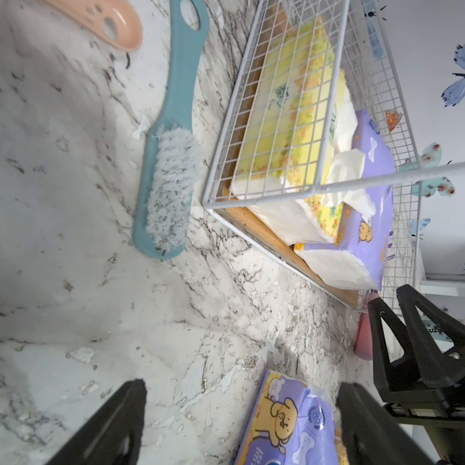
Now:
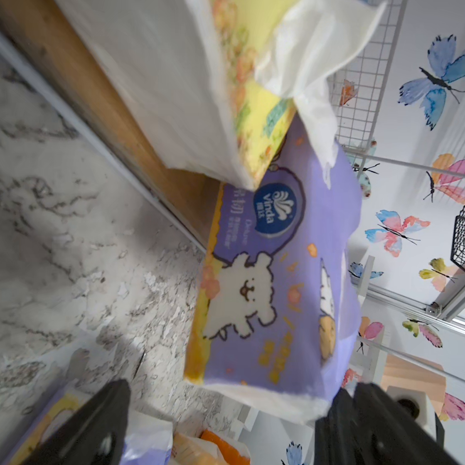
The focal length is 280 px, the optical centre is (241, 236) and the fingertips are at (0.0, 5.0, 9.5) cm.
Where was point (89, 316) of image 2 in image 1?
[269, 331]
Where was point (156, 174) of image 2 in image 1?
[284, 250]
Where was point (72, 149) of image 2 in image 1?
[250, 252]
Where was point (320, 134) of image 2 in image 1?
[357, 203]
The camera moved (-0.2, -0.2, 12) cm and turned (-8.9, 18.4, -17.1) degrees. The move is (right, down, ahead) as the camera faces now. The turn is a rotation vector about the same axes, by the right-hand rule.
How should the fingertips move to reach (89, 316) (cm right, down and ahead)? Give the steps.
Match in image 1: (269, 331)
Lens distortion: small
Corrected for the turn = (269, 331) rotated by (8.9, -18.4, 17.1) degrees = (157, 278)
Disparity in x = 157 - 89 = 68 px
Pixels from centre = 157 - 241 = -84 px
Depth = (focal length × move right - pixels from centre × move ahead) / disparity = (280 × (-0.2) - (-84) × 12) / 68 = (-56 - (-1008)) / 68 = 952 / 68 = 14.0 cm
Right of the camera ≈ -7.6 cm
Down from the camera ≈ 3.7 cm
Offset = (right, down, depth) - fingertips = (-7.6, 3.7, 14.0) - (0.0, 5.0, 9.5) = (-7.6, -1.3, 4.5) cm
Between the fingers? no
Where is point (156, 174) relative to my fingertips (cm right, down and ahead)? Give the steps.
Match in image 1: (284, 250)
Lens distortion: small
Corrected for the turn = (284, 250) rotated by (8.9, -18.4, 17.1) degrees = (195, 205)
Disparity in x = 195 - 156 = 39 px
Pixels from centre = 195 - 241 = -46 px
Depth = (focal length × move right - pixels from centre × move ahead) / disparity = (280 × (-0.2) - (-46) × 12) / 39 = (-56 - (-552)) / 39 = 496 / 39 = 12.7 cm
Right of the camera ≈ -3.9 cm
Down from the camera ≈ -2.6 cm
Offset = (right, down, depth) - fingertips = (-3.9, -2.6, 12.7) - (0.0, 5.0, 9.5) = (-3.9, -7.6, 3.2) cm
Between the fingers? no
